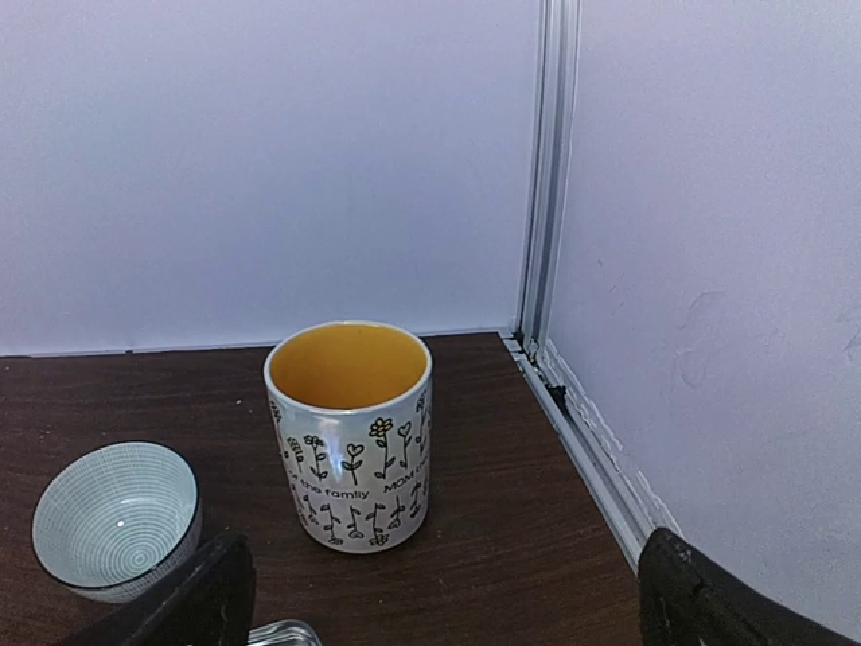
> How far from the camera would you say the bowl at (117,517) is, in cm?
~22.6 cm
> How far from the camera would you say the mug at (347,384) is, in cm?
~27.4 cm
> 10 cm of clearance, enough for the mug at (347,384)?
yes
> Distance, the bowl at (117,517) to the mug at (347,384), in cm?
~18.3 cm
